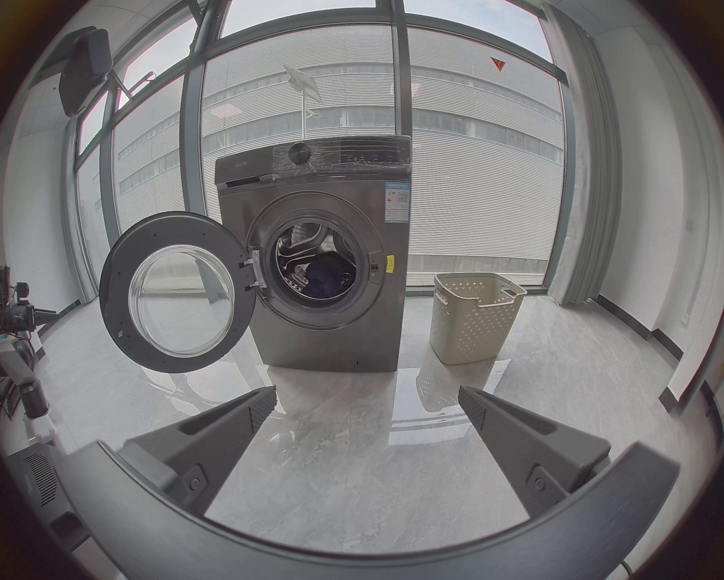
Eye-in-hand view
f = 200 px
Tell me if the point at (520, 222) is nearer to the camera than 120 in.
Yes
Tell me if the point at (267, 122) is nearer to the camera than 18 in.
No
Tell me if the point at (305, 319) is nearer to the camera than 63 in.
Yes
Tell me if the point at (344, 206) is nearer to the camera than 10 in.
No
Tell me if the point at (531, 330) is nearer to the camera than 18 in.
No
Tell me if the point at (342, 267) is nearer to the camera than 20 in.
No
